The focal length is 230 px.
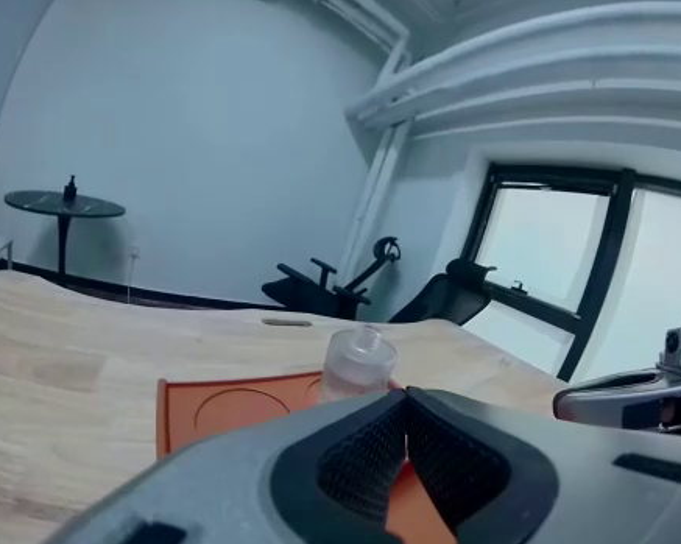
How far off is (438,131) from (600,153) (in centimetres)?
119.5

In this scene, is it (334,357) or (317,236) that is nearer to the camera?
(334,357)

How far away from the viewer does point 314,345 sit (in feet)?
1.587

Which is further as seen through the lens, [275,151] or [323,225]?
[323,225]

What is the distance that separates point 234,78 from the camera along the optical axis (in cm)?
151.2

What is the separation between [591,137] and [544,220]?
56.3 centimetres

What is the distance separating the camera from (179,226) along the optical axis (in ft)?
5.612

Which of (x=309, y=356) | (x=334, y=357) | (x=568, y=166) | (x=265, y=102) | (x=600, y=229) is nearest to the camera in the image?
(x=334, y=357)

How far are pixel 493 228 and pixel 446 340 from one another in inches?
44.77

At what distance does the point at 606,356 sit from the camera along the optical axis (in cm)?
66.2

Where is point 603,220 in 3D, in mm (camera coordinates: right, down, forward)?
(1360, -287, 745)

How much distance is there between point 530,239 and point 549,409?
1.184 metres

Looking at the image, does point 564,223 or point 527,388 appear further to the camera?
point 564,223

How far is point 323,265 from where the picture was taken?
6.413 ft

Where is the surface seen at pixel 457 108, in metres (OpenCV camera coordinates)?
(0.736, -1.131, 1.271)

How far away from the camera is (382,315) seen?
69.93 inches

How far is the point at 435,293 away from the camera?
49.54 inches

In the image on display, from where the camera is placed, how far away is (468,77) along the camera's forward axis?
3.201 ft

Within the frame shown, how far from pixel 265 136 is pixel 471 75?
1531mm

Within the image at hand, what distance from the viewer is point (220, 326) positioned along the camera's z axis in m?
0.456

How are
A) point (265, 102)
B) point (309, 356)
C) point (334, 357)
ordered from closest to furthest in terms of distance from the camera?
point (334, 357), point (309, 356), point (265, 102)

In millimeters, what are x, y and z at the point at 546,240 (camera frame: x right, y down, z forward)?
(1198, -193, 1050)

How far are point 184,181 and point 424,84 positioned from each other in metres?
1.847
